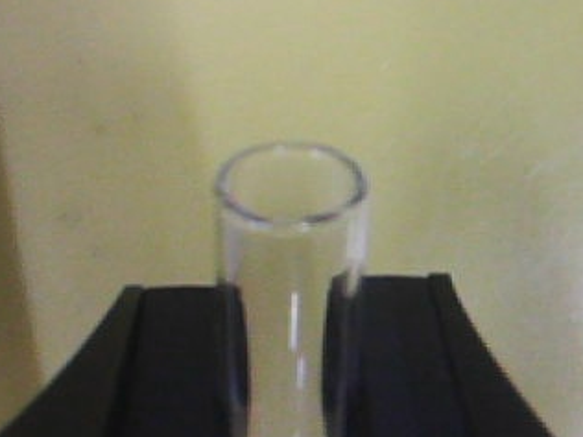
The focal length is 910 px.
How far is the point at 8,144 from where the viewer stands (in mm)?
185

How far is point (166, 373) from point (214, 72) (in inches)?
3.88

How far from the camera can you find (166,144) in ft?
0.599

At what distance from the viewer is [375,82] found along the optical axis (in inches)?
7.03

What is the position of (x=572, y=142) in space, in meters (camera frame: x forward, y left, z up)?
(0.176, -0.054, 0.015)

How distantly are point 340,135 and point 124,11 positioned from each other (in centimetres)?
5.1

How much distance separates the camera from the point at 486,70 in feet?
0.579

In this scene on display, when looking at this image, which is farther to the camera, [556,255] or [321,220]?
[556,255]

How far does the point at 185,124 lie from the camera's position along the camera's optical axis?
18.2 centimetres

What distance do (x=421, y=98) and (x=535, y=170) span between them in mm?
26

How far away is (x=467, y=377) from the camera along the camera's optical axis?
90 mm

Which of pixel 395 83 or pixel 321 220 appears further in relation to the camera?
pixel 395 83

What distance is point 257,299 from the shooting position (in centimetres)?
10.8

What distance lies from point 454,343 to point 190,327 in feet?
0.092

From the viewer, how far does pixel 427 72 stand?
0.178 m

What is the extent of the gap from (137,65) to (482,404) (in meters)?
0.118

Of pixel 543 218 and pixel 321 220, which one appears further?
pixel 543 218

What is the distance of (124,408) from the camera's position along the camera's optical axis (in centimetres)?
8.8

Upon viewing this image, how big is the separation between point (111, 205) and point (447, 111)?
0.069 m

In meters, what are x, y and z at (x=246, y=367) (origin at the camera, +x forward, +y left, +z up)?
(0.102, 0.005, -0.016)

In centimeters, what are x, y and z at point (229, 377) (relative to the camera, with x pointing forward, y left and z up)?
(9.5, 0.6, -1.6)
